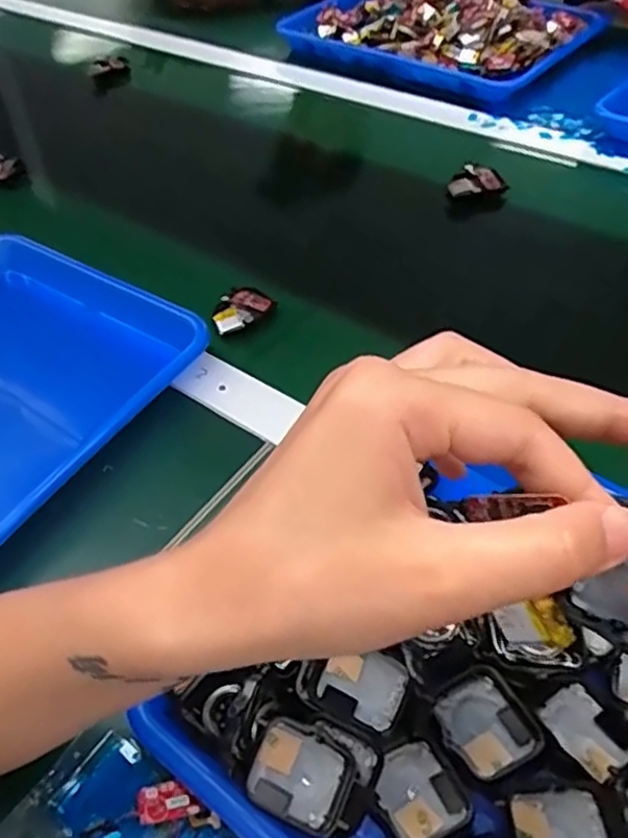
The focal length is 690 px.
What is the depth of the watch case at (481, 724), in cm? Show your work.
Opposite edges: (452, 687), (517, 768)
Physical size: about 4.5 cm
Size in the image = sqrt((517 - 452)^2 + (768 - 687)^2) = 104 px
Distance from the camera = focal length * physical size / size in the image = 690 * 4.5 / 104 = 29.9 cm
